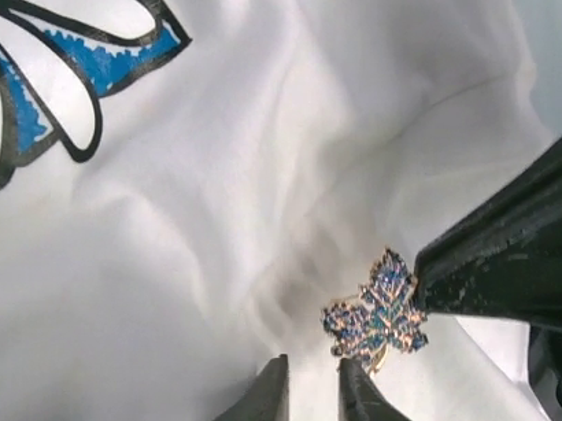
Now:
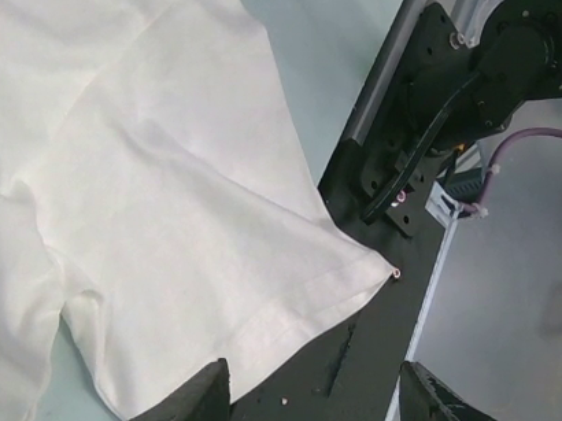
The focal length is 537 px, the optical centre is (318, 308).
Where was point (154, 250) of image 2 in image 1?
hidden
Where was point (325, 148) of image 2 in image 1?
hidden
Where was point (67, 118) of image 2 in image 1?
[320, 214]
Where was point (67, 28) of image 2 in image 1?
[360, 90]
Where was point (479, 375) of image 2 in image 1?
out of view
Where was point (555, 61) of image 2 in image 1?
moved
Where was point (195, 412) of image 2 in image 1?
on the gripper
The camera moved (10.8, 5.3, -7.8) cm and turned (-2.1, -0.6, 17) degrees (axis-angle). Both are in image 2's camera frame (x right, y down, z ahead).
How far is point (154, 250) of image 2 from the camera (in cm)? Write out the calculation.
Same point in image 1: hidden, so can't triangulate
Depth ≈ 27.2 cm
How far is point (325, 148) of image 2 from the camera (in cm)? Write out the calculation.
Same point in image 1: hidden, so can't triangulate
Depth ≈ 35.8 cm
